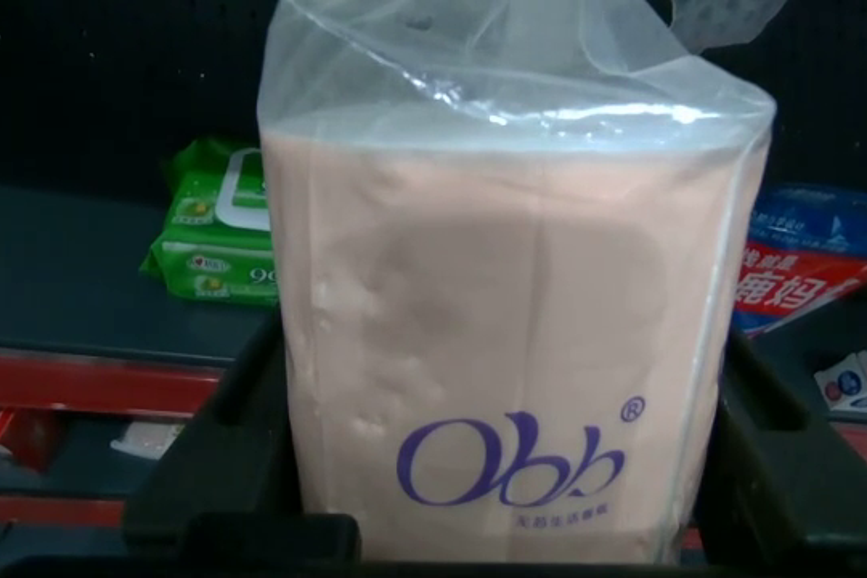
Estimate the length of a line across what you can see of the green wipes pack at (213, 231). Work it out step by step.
Physical size: about 11.7 cm
Opposite edges: (208, 299), (221, 140)
Apparent size = sqrt((221 - 208)^2 + (299 - 140)^2) = 160 px
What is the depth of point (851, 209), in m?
0.322
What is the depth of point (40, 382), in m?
0.355
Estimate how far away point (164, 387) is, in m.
0.363
